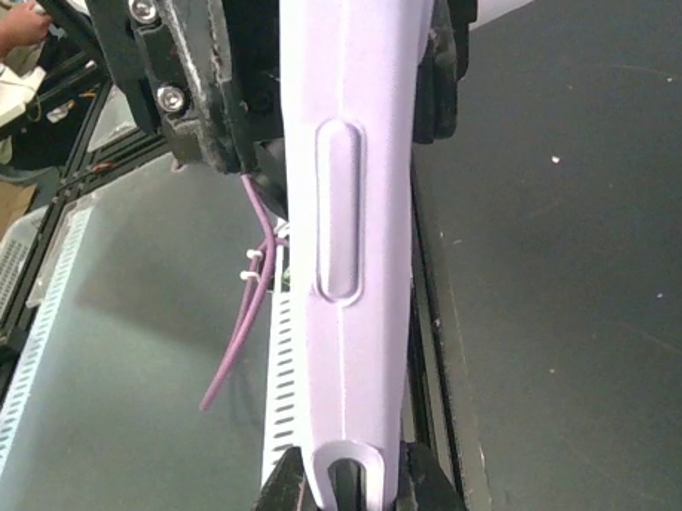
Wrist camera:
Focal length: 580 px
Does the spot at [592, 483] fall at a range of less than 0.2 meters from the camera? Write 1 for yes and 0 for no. 0
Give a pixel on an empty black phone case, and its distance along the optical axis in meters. Empty black phone case not visible
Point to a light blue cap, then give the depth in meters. Not visible
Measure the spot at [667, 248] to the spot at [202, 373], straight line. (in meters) 0.401
